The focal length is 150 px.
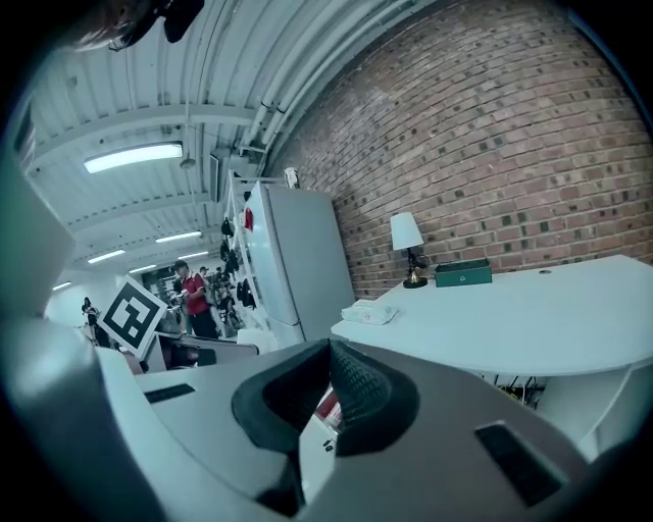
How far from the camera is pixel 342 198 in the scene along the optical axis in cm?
119.7

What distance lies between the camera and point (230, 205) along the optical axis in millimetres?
1588

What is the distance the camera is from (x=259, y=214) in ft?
2.863

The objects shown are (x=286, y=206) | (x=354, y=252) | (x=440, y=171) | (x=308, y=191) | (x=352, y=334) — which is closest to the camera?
(x=352, y=334)

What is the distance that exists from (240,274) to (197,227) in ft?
10.713

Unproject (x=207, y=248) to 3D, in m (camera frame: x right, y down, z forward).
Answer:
(-3.517, -0.370, 3.837)

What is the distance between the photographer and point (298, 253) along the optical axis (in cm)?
94.0

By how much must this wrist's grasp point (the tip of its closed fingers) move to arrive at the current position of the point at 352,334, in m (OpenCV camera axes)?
(0.091, 0.193, 0.368)

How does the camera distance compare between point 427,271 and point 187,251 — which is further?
point 187,251

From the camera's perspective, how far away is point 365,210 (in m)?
1.056

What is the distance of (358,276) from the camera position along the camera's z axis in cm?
122.9

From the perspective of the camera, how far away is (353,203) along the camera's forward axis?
1124 mm

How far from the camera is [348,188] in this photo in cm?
113.0

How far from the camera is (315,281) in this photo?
99.4 cm

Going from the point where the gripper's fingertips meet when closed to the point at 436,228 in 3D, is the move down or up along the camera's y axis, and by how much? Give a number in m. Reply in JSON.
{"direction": "up", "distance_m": 0.229}

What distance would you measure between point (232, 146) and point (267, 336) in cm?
288.3

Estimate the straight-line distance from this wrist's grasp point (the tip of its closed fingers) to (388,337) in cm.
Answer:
38.1

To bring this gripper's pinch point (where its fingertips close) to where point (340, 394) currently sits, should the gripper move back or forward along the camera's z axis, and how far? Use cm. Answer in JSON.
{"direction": "back", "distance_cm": 2.3}

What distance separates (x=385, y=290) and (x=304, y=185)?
131.5 cm

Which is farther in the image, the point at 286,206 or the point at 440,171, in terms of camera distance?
the point at 286,206

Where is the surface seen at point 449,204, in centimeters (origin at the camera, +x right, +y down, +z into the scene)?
(64.0, -29.6, 64.9)

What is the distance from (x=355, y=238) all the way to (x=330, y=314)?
0.607 m

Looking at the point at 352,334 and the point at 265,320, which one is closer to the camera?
the point at 352,334

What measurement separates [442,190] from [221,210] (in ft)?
14.432

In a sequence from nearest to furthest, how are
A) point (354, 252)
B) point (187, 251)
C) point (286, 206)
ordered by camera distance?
1. point (286, 206)
2. point (354, 252)
3. point (187, 251)

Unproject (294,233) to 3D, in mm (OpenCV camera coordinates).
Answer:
(-205, -168, 939)

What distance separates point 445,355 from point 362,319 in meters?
0.302
